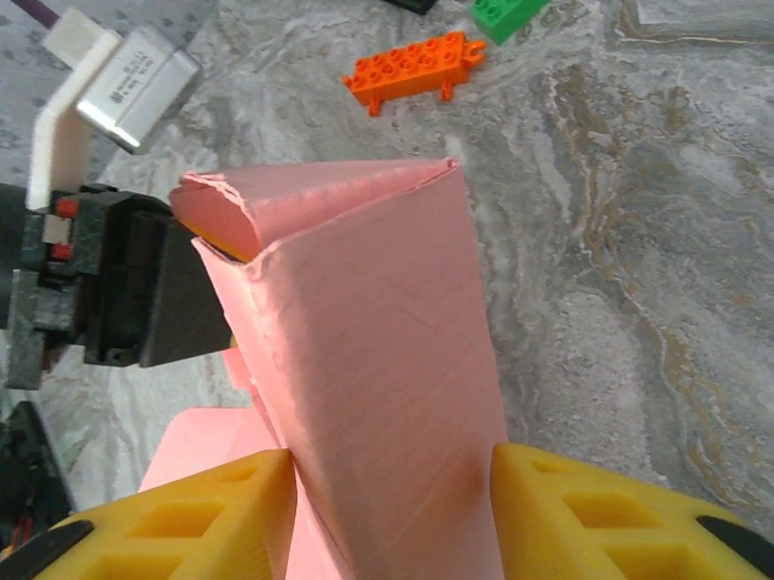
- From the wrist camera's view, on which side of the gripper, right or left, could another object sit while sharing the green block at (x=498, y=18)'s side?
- Right
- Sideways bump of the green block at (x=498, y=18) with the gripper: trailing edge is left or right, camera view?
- Left
